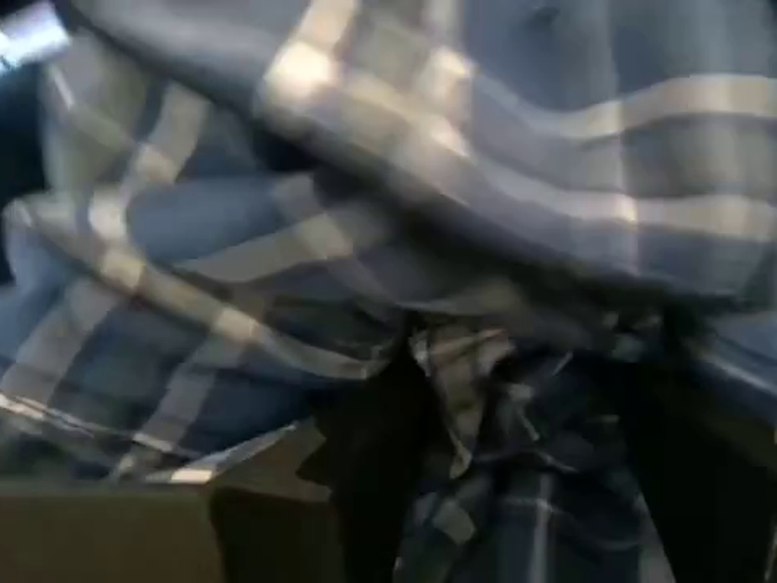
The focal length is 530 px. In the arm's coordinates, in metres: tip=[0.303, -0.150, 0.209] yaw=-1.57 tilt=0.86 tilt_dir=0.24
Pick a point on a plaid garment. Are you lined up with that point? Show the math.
Plaid garment: pixel (156, 365)
Spot straight below the gripper: (509, 387)
Offset right in the picture ≈ -0.049 m
Offset up in the picture ≈ -0.005 m (as if seen from straight overhead; perspective puts the point's pixel above the landing spot)
Picture right, in the arm's axes = (cos(yaw), sin(yaw)) = (cos(-1.57), sin(-1.57)) = (0.001, -1.000)
Picture up, in the arm's axes = (-sin(yaw), cos(yaw)) = (1.000, 0.001)
Move = offset right × picture right + offset up × picture up = -0.049 × (0.001, -1.000) + (-0.005) × (1.000, 0.001) = (-0.005, 0.049) m
New position = tip + move = (0.303, -0.150) + (-0.005, 0.049) = (0.298, -0.101) m
Length of the move = √((-0.005)² + 0.049²) = 0.049 m
Lined up (within 0.02 m)? 0.049 ≥ 0.02, so no
